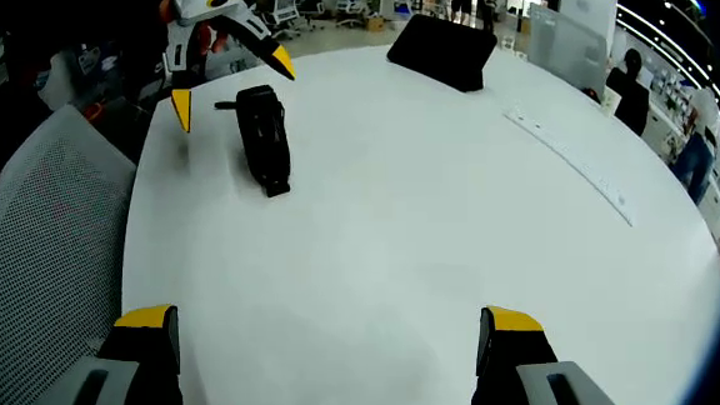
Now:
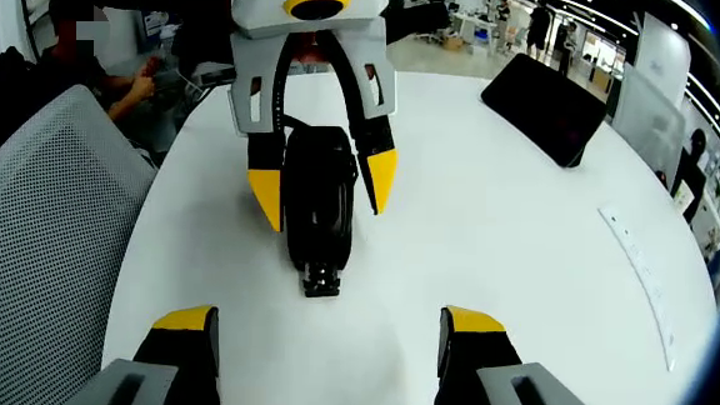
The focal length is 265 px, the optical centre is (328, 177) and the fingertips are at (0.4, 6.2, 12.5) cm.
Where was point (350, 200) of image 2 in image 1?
[281, 126]
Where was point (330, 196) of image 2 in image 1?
[268, 120]
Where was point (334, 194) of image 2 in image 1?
[270, 119]
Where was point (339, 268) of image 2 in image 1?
[287, 175]
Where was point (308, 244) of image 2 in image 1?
[264, 160]
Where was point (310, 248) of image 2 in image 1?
[264, 161]
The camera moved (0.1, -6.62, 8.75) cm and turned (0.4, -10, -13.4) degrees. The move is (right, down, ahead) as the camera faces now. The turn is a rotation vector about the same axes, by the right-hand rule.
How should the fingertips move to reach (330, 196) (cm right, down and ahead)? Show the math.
In image 1: (268, 120)
Lens distortion: small
Corrected for the turn = (268, 120) rotated by (-0.4, 10, 13.4) degrees = (329, 116)
Parallax in y = 116 - 196 = -80 px
Pixels from centre = 116 - 177 = -61 px
Depth = (focal length × move down - pixels from centre × move ahead) / parallax = (265 × (-6.62) - (-61) × 8.75) / (-80) = (-1754.3 - (-533.75)) / (-80) = -1220.55 / (-80) = 15.3 cm
Right of the camera = (x - centre x) × depth / focal length = (330 - 328) × 15.3 / 265 = 0.1 cm
Down from the camera = (y - centre y) × depth / focal length = (196 - 177) × 15.3 / 265 = 1.1 cm
Offset = (right, down, depth) - fingertips = (0.1, 1.1, 15.3) - (0.4, 6.2, 12.5) = (-0.3, -5.1, 2.8) cm
Between the fingers? no
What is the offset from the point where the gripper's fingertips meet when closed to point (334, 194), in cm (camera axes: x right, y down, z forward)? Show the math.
In image 1: (270, 119)
Lens distortion: small
Corrected for the turn = (270, 119) rotated by (-0.4, 10, 13.4) degrees = (331, 116)
Parallax in y = 116 - 194 = -78 px
Pixels from centre = 116 - 177 = -61 px
Depth = (focal length × move down - pixels from centre × move ahead) / parallax = (265 × (-6.62) - (-61) × 8.75) / (-78) = (-1754.3 - (-533.75)) / (-78) = -1220.55 / (-78) = 15.6 cm
Right of the camera = (x - centre x) × depth / focal length = (334 - 328) × 15.6 / 265 = 0.4 cm
Down from the camera = (y - centre y) × depth / focal length = (194 - 177) × 15.6 / 265 = 1.0 cm
Offset = (right, down, depth) - fingertips = (0.4, 1.0, 15.6) - (0.4, 6.2, 12.5) = (0.0, -5.2, 3.1) cm
Between the fingers? no
